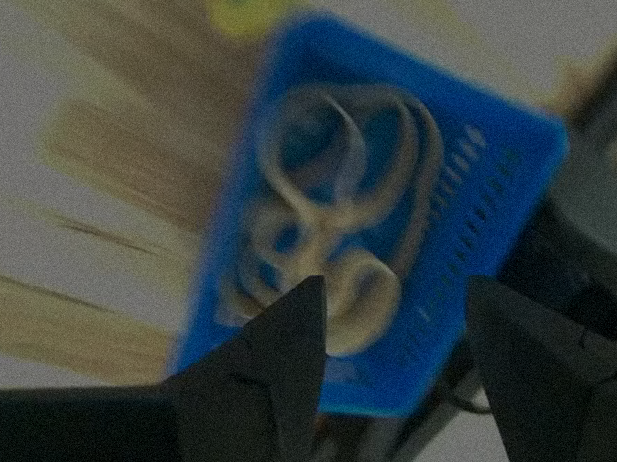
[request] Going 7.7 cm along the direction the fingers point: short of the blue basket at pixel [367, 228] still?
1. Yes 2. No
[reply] 1
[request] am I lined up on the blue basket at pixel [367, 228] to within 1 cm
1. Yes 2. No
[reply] 2
